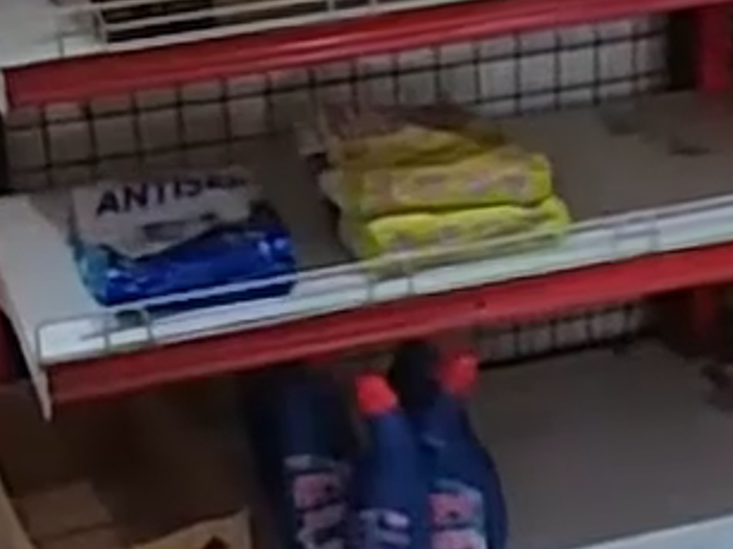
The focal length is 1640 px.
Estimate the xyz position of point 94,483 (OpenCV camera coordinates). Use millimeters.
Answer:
(-275, 212, 1659)

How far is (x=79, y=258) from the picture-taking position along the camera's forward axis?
1.455 m

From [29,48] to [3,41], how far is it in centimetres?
2.4

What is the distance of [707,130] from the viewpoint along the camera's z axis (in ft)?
6.028

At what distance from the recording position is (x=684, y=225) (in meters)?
1.533

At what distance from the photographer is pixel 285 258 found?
1471 mm

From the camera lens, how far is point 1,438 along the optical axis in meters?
1.597

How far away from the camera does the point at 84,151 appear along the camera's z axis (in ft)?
5.665

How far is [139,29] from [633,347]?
891 mm

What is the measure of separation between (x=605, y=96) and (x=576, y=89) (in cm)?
3.2

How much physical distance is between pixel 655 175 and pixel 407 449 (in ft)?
1.598

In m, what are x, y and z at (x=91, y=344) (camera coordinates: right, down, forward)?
(-0.228, 0.059, 1.360)

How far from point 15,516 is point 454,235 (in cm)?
51.1

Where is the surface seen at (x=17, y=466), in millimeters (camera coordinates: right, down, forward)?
(-343, 190, 1604)

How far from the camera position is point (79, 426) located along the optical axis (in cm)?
164.3

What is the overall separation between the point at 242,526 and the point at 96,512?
0.885 feet

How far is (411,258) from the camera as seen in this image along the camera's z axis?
4.796 feet

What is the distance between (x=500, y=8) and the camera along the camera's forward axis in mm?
1687
